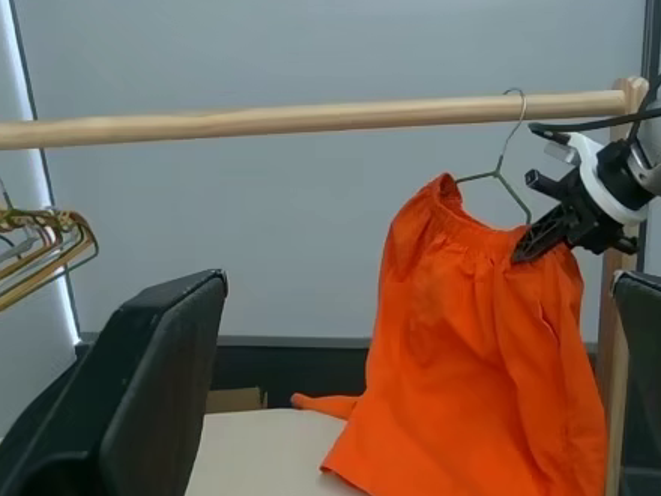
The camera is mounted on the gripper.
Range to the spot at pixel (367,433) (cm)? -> Roughly 54.7 cm.
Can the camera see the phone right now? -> No.
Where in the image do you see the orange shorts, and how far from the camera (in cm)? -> (482,378), 57.3 cm
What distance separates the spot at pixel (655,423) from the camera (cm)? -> About 8.9 cm.
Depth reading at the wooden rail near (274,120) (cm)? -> Estimated at 60.0 cm.
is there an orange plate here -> No.
